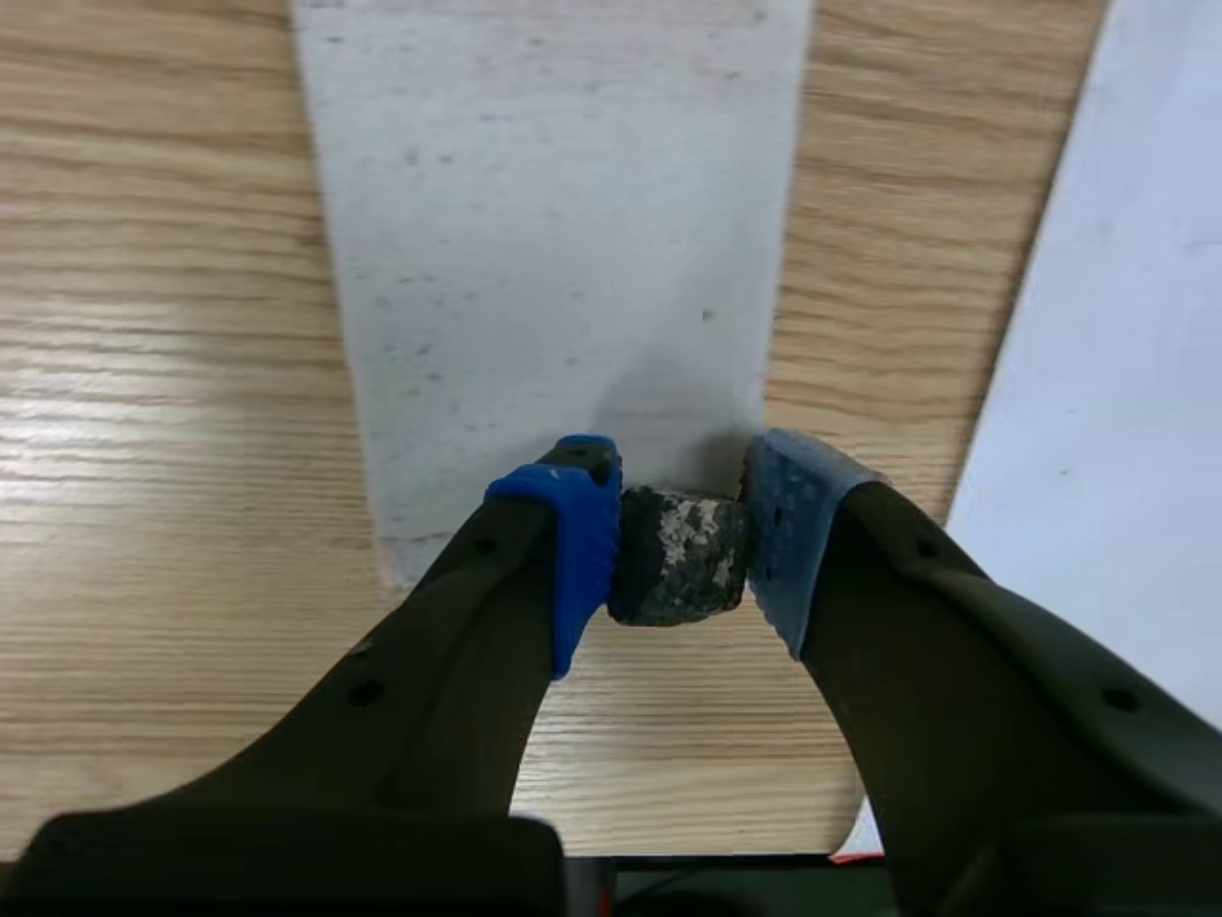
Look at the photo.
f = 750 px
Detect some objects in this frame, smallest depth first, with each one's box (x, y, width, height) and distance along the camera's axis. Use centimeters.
- white rectangular sheet: [294, 0, 519, 585], 9.6 cm
- white rectangular sheet: [949, 0, 273, 728], 13.6 cm

